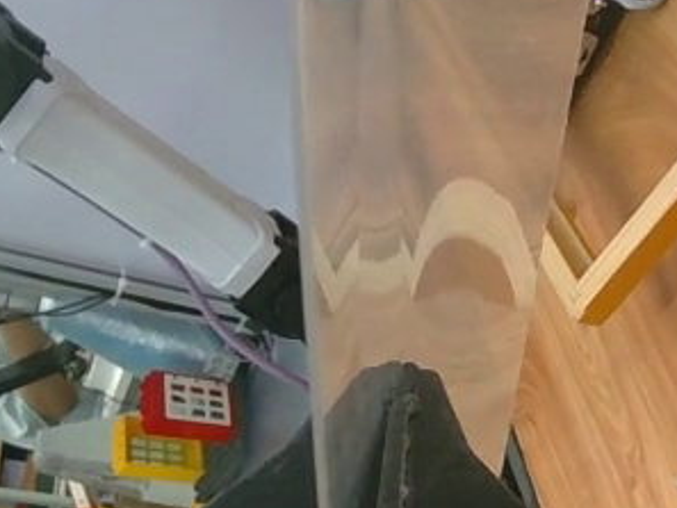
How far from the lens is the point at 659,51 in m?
0.564

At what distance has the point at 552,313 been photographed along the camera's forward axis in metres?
0.603

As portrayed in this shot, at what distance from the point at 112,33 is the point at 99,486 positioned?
22.12 inches

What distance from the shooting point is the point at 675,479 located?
46.3 centimetres

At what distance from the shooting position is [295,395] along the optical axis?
3.312ft

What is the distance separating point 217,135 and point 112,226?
157mm

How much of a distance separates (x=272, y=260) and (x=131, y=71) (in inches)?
13.80

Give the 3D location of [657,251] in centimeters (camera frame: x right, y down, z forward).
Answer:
(16.1, -0.1, 48.1)

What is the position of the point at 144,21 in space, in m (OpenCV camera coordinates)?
(-0.176, -0.214, 0.921)

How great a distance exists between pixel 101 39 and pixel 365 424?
871 mm

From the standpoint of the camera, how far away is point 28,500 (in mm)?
3991

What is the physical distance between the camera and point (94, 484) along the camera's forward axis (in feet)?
3.925

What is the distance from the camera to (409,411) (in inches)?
4.62

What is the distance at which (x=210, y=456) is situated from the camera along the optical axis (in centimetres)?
114.2

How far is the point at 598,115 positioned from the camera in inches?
24.01

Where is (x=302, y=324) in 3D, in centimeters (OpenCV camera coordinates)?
(-2.4, 5.1, 70.3)

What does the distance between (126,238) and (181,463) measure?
0.273 metres
